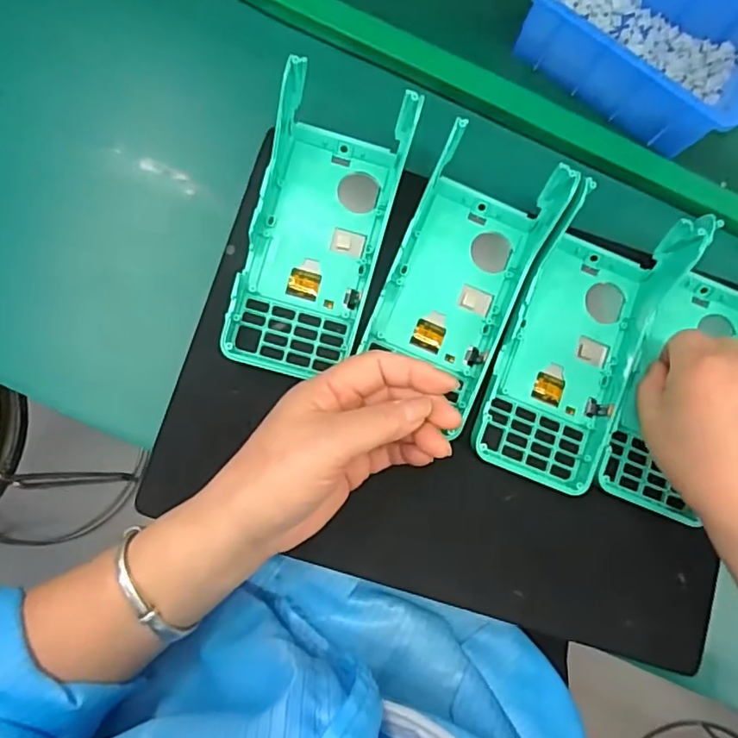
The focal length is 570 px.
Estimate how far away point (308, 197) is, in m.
0.32
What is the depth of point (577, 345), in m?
0.32
